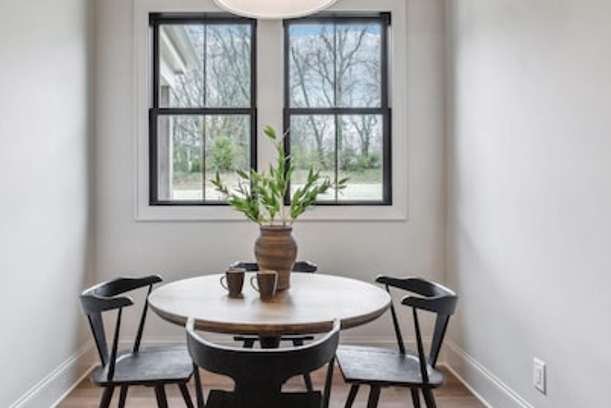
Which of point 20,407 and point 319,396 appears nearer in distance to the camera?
point 319,396

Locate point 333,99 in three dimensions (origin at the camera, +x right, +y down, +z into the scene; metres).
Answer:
(0.18, -0.70, 3.36)

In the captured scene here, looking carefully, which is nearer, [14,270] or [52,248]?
[14,270]

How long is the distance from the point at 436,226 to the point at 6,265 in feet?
8.09

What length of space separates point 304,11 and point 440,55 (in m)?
1.50

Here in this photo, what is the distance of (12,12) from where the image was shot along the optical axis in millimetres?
2134

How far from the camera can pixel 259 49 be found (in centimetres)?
323

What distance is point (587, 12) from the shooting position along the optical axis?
1870 mm

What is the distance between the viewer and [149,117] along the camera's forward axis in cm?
320

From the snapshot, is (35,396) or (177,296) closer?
(177,296)

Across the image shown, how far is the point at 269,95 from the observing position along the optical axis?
324 centimetres

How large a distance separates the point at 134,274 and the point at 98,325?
4.47 ft

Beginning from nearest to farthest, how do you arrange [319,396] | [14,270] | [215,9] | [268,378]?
[268,378] → [319,396] → [14,270] → [215,9]

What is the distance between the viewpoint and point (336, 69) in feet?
11.0

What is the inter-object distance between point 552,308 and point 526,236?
1.13ft

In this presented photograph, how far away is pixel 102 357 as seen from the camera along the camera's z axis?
1.87 metres

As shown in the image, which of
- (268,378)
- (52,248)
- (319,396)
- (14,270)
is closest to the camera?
(268,378)

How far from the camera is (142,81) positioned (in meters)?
3.14

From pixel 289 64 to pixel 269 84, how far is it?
0.21m

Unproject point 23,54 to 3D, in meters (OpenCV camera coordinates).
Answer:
(-1.31, -0.69, 2.22)

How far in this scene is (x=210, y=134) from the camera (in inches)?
129

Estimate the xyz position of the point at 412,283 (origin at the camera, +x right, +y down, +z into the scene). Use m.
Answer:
(0.49, 0.37, 2.34)

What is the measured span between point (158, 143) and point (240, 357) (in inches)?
90.7
